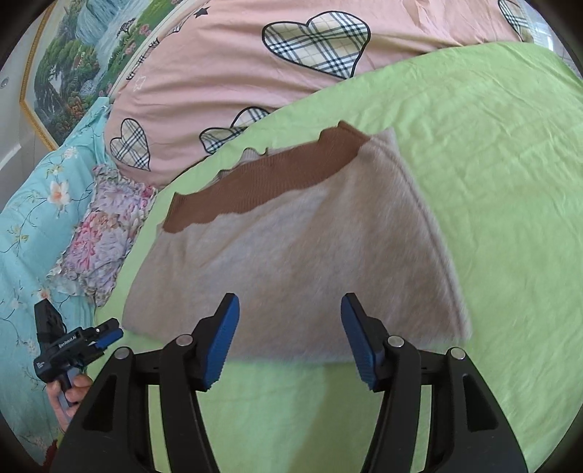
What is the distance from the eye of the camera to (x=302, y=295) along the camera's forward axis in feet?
0.588

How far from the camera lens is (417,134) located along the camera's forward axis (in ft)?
0.726

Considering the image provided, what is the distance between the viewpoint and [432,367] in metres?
0.061

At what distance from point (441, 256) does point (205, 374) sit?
0.444 feet

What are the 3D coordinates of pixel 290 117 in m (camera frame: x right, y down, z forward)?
(0.003, -0.245, 0.402)

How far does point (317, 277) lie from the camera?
17.7 centimetres

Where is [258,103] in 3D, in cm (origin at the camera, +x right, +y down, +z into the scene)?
(-6.8, -30.1, 42.9)

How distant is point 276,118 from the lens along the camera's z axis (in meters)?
0.423

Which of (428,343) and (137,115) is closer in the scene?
(428,343)

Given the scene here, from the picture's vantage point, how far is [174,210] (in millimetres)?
410

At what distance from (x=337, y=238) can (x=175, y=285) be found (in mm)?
199

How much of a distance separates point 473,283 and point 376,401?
99 mm

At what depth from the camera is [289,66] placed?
0.356m

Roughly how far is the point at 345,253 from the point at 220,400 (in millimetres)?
172

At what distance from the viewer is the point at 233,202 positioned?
30.2cm

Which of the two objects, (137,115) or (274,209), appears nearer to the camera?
(274,209)

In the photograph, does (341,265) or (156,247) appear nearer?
(341,265)
